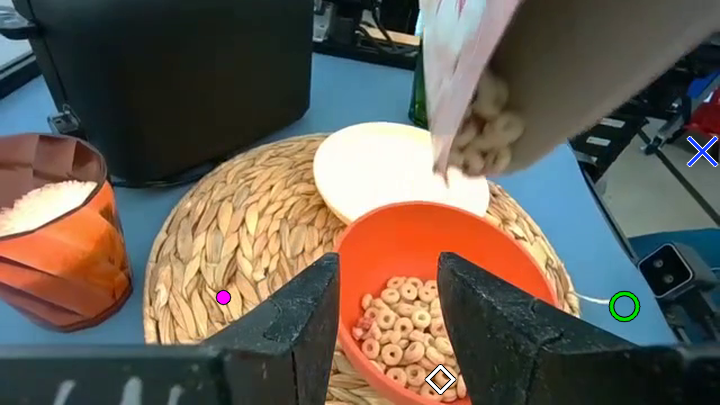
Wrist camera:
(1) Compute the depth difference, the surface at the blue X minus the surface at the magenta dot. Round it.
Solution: around 92 inches
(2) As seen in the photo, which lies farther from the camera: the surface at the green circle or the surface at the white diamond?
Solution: the surface at the green circle
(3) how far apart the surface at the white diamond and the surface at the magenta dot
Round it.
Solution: around 7 inches
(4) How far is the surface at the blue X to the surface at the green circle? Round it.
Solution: around 127 inches
